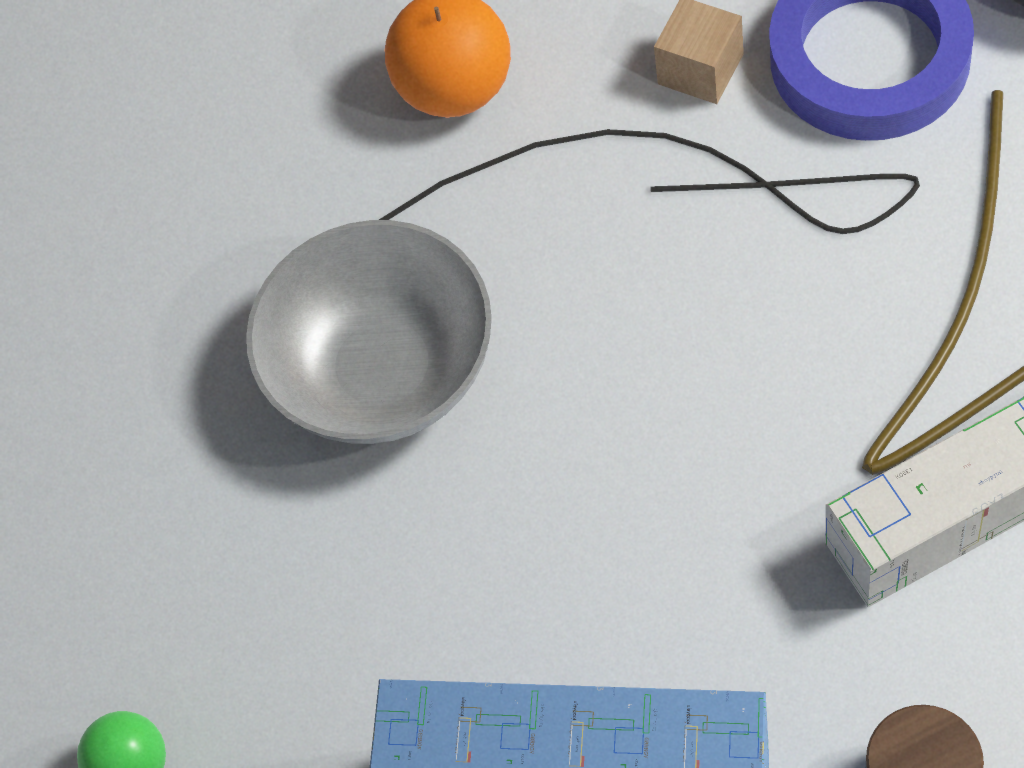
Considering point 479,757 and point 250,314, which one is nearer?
point 479,757

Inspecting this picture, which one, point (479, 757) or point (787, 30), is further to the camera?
point (787, 30)

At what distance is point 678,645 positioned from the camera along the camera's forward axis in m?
1.092

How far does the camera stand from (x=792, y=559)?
110.5 cm

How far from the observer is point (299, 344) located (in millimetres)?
1180

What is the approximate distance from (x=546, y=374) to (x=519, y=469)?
5.6 cm

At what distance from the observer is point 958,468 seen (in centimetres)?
106.3

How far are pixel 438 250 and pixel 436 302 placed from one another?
3.1cm

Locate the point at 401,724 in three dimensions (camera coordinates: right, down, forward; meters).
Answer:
(-0.050, 0.153, 0.988)

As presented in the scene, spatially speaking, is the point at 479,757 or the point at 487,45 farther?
the point at 487,45

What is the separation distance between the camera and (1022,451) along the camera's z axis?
1063 mm

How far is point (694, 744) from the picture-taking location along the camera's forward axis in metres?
0.968

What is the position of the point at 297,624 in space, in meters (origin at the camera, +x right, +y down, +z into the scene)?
(-0.109, 0.122, 1.122)

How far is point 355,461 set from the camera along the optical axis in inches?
45.63

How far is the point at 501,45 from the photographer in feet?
3.976

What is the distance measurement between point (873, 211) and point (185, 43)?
41.5 cm

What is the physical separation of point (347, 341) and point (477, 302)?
8.0cm
